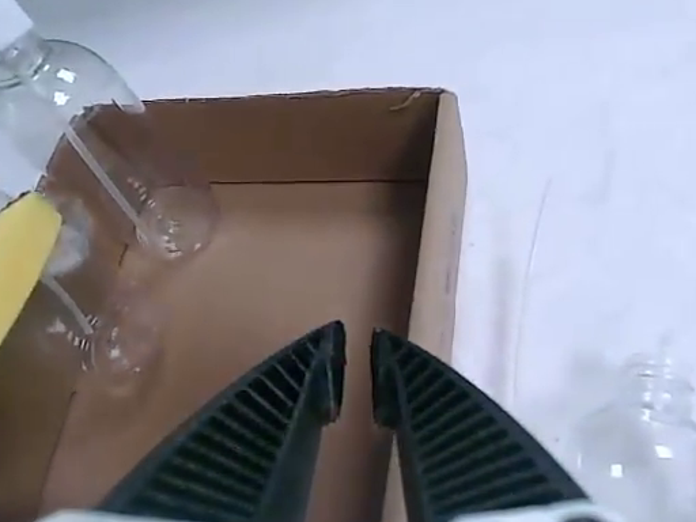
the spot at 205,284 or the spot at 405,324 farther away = spot at 205,284
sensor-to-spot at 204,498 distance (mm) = 87
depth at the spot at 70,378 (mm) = 286
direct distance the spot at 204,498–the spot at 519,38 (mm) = 328
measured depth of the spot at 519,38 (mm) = 347
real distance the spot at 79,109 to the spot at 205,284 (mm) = 100
